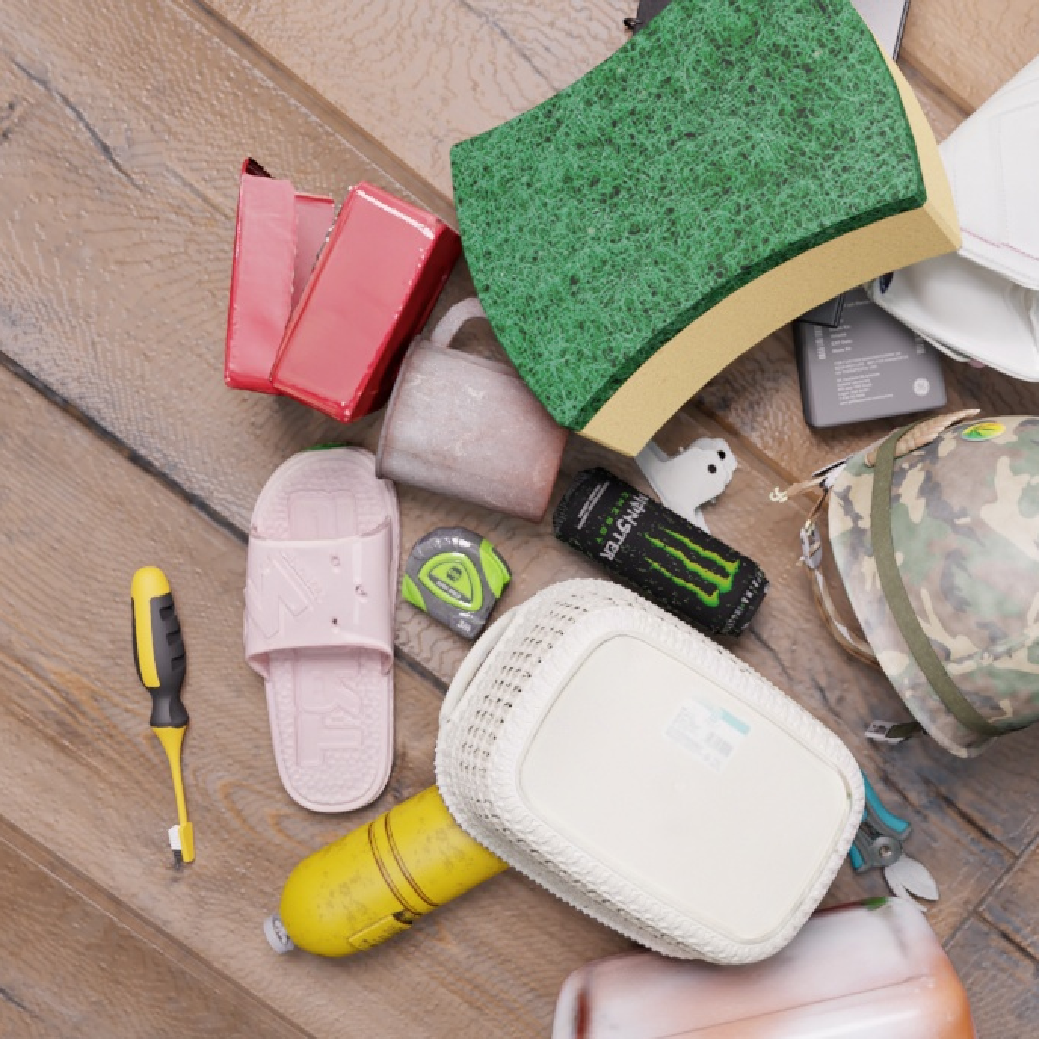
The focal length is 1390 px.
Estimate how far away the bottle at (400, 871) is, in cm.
88.2
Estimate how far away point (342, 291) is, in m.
0.733
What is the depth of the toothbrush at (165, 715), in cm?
88.5
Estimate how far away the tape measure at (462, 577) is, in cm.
87.5
